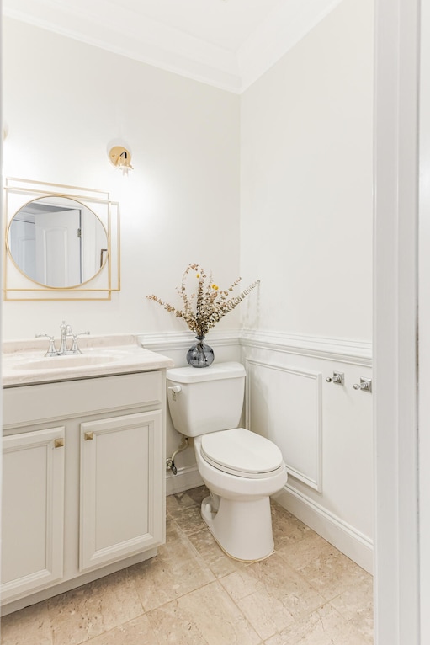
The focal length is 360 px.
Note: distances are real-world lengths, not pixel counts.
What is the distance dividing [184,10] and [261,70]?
50 centimetres

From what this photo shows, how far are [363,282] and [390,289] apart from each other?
3.20 feet

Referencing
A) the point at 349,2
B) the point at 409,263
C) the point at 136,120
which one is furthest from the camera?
the point at 136,120

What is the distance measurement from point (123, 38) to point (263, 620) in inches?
106

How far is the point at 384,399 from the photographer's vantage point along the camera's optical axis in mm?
614

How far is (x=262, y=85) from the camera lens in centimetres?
207

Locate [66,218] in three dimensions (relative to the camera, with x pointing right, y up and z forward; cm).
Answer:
(-75, 53, 183)

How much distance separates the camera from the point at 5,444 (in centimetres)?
125

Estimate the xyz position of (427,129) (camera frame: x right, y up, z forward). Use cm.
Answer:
(31, 28, 51)

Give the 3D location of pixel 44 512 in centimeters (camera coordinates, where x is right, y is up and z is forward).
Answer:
(-60, -67, 133)

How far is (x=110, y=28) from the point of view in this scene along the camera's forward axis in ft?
6.05

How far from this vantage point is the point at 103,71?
73.6 inches

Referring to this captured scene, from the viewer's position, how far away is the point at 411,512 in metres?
0.56

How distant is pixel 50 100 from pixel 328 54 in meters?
1.35

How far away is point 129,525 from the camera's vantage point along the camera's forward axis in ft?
4.87

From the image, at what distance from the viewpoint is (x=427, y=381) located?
526mm

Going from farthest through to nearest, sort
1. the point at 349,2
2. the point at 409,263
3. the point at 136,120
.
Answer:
the point at 136,120 → the point at 349,2 → the point at 409,263

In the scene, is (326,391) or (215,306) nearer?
(326,391)

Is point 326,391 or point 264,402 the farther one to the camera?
point 264,402

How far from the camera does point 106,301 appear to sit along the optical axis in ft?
6.33

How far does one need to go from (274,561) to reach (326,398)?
2.37 ft

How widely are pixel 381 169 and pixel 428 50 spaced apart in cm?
17

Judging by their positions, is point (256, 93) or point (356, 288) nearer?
point (356, 288)
